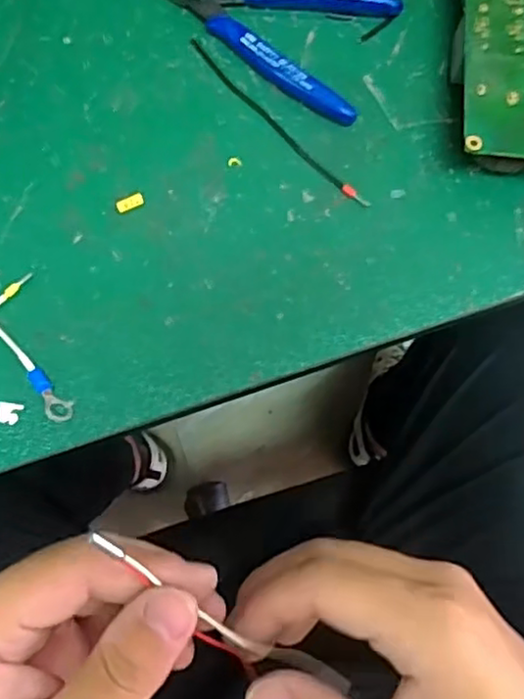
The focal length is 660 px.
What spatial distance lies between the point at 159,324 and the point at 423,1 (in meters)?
0.230

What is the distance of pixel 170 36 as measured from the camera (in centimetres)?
34.2

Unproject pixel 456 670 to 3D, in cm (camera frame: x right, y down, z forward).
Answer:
(6.0, 9.9, 21.2)

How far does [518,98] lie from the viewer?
0.301 meters

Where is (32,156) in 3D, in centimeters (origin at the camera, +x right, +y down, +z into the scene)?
(-11.4, -9.6, 32.3)

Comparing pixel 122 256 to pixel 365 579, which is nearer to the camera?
pixel 365 579

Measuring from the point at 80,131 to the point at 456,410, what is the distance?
350mm

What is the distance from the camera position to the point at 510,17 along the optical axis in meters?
0.313

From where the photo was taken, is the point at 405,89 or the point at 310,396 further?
the point at 310,396

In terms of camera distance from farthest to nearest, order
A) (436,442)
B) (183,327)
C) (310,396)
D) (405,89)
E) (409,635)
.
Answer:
(310,396)
(436,442)
(405,89)
(183,327)
(409,635)

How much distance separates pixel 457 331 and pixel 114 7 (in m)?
0.346

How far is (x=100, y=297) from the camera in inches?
12.13

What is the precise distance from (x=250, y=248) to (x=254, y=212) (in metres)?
0.018

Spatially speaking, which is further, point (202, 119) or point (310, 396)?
point (310, 396)

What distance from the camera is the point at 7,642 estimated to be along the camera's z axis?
200 millimetres

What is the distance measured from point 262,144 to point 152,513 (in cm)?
80.0

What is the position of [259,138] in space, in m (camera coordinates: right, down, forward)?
(-0.002, -0.107, 0.331)

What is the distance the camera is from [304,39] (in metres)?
0.344

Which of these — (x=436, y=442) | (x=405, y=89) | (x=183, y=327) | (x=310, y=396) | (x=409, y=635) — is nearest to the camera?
(x=409, y=635)

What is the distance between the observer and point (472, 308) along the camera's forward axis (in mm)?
315

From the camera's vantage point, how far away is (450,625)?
0.216m

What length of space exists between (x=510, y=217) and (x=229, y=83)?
0.518 feet

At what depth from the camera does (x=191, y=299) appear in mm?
309
